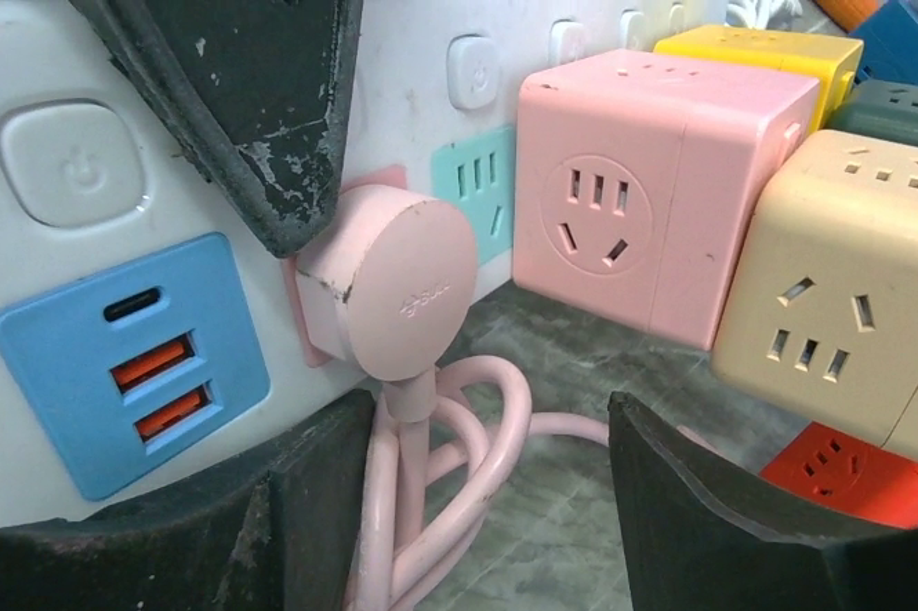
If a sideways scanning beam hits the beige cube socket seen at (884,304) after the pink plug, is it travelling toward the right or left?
Right.
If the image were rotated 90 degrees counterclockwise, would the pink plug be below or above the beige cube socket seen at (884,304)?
Below.
